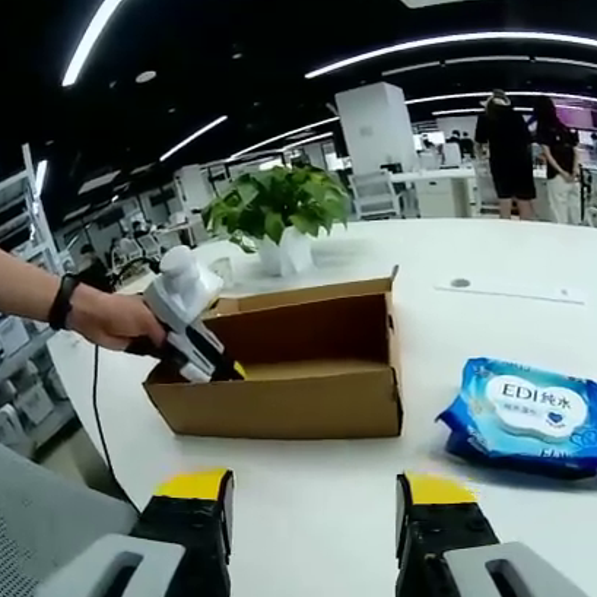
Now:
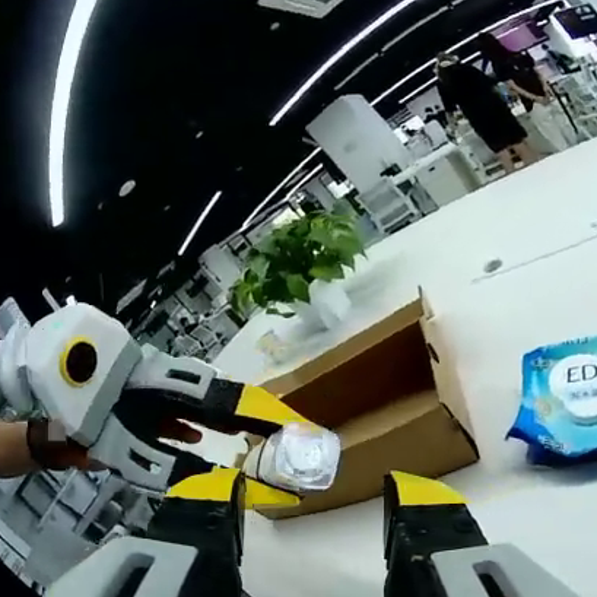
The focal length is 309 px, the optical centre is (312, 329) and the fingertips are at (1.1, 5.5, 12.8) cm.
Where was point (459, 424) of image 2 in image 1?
[397, 394]
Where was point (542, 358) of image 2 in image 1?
[484, 367]
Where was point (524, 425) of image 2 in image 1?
[458, 412]
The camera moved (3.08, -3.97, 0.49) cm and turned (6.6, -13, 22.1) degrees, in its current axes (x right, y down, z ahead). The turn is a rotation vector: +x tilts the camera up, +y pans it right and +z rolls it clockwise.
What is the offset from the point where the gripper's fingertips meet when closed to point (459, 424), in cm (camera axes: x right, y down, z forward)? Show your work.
Same point in image 1: (397, 394)
Lens distortion: too large to triangulate
Depth by eye ≈ 22.6 cm
Right of the camera ≈ 12.0 cm
Down from the camera ≈ 7.8 cm
Offset = (right, down, depth) - fingertips = (12.0, 7.8, 22.6) - (1.1, 5.5, 12.8) = (10.9, 2.3, 9.8) cm
Between the fingers? no
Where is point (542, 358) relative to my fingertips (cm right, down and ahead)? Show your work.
Same point in image 1: (484, 367)
Lens distortion: too large to triangulate
Depth by eye ≈ 23.0 cm
Right of the camera ≈ 21.4 cm
Down from the camera ≈ 2.7 cm
Offset = (right, down, depth) - fingertips = (21.4, 2.7, 23.0) - (1.1, 5.5, 12.8) = (20.3, -2.8, 10.2) cm
Between the fingers? no
